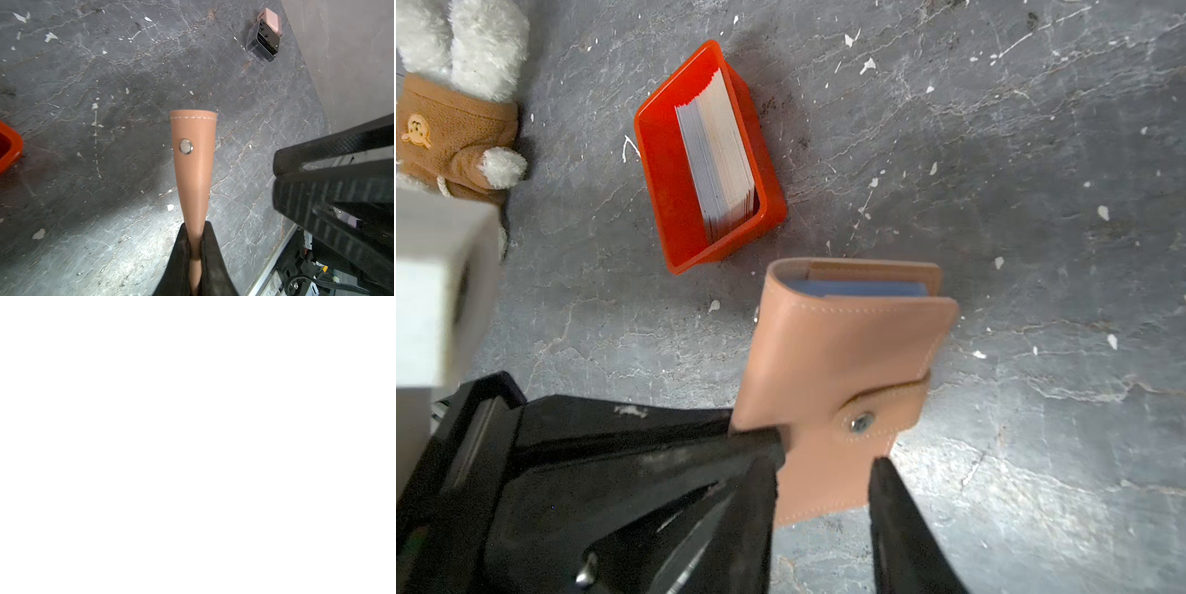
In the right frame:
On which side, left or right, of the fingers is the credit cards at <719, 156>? That's left.
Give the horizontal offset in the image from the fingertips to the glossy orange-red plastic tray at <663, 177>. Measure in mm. About 120 mm to the left.
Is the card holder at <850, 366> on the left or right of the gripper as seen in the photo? Confirmed: right.
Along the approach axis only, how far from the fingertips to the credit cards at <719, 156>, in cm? The credit cards at <719, 156>: 19.0 cm.
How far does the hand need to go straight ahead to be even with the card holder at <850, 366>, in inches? About 1.5 in.
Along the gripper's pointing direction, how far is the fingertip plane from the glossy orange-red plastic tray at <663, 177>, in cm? 22.4 cm more.
